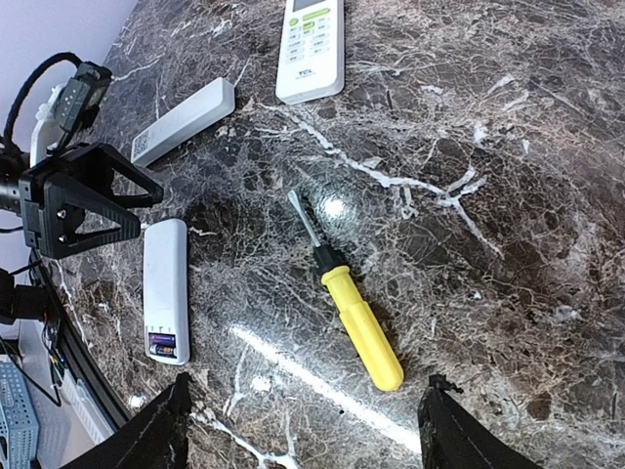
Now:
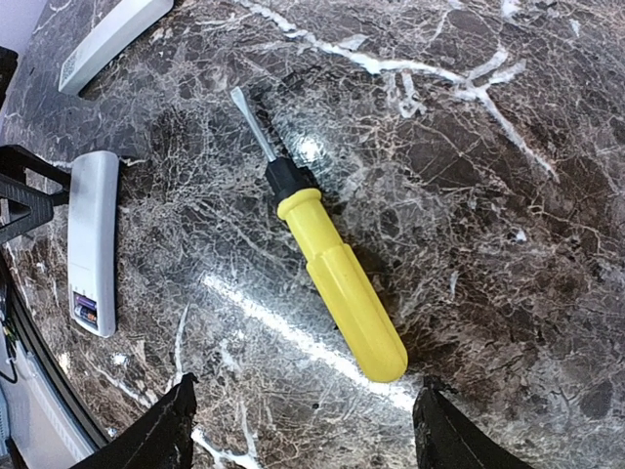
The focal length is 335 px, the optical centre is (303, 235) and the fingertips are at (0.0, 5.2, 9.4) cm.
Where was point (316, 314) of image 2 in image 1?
[344, 347]
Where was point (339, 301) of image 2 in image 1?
[360, 338]
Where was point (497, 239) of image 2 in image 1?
[461, 298]
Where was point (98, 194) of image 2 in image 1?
[176, 255]
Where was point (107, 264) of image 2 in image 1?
[183, 308]
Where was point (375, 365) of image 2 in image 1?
[382, 378]
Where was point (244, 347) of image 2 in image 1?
[292, 371]
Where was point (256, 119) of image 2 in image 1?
[305, 214]
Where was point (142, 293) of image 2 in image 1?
[209, 333]
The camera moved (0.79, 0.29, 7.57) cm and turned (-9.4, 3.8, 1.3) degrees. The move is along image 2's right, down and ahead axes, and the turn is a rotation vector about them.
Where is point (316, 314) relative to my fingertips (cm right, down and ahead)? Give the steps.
In image 1: (344, 347)
Lens distortion: too large to triangulate
Depth ≈ 14.2 cm
Right of the camera = (x − centre x) × depth / focal length = (316 − 303) × 14.2 / 335 = 0.6 cm
Down from the camera = (y − centre y) × depth / focal length = (314 − 235) × 14.2 / 335 = 3.3 cm
Offset = (right, down, depth) − fingertips = (0.6, 3.3, 14.2) − (0.0, 5.2, 9.4) = (0.6, -1.9, 4.8) cm
If I closed now, would that point be between the fingertips? no
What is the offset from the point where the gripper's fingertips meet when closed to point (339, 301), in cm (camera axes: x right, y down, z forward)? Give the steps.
In image 1: (360, 338)
Lens distortion: too large to triangulate
Depth ≈ 12.1 cm
Right of the camera = (x − centre x) × depth / focal length = (339 − 303) × 12.1 / 335 = 1.3 cm
Down from the camera = (y − centre y) × depth / focal length = (301 − 235) × 12.1 / 335 = 2.4 cm
Offset = (right, down, depth) − fingertips = (1.3, 2.4, 12.1) − (0.0, 5.2, 9.4) = (1.3, -2.8, 2.7) cm
If I closed now, would that point be between the fingertips? no
